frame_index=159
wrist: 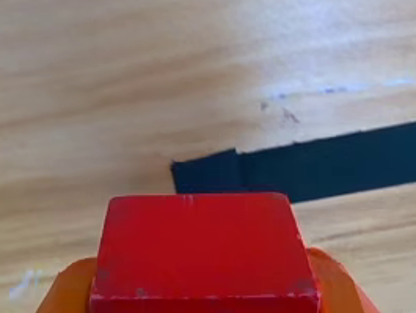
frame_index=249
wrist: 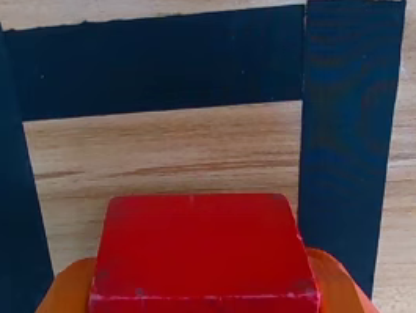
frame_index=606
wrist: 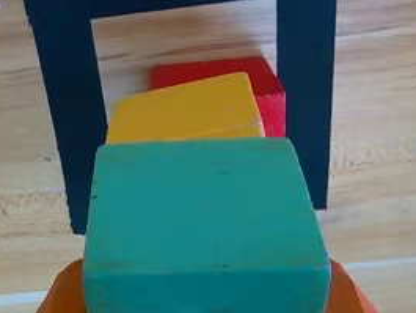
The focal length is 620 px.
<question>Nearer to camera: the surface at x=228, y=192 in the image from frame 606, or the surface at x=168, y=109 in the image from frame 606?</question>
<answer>It's the surface at x=228, y=192 in the image from frame 606.</answer>
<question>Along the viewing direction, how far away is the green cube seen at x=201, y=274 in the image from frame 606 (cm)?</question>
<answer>10 centimetres, roughly.</answer>
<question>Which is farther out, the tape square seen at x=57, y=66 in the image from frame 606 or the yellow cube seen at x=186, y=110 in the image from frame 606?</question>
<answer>My answer is the tape square.</answer>
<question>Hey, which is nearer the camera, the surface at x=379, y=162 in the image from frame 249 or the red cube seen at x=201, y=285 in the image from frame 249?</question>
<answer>The nearer one is the red cube seen at x=201, y=285 in the image from frame 249.</answer>
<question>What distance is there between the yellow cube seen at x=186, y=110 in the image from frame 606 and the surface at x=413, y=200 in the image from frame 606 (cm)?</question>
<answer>About 12 centimetres, straight-line.</answer>
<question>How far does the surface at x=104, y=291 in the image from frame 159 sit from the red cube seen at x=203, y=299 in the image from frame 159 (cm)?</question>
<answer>~2 centimetres</answer>
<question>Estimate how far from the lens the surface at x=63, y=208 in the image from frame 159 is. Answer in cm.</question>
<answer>The surface at x=63, y=208 in the image from frame 159 sits about 19 centimetres away.</answer>
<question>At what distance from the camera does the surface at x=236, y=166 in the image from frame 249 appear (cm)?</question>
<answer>Somewhere near 14 centimetres.</answer>
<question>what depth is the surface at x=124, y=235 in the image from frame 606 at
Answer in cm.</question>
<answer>That's 11 centimetres.</answer>
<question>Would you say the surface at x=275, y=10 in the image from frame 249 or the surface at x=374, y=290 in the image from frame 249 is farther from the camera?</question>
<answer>The farther one is the surface at x=374, y=290 in the image from frame 249.</answer>
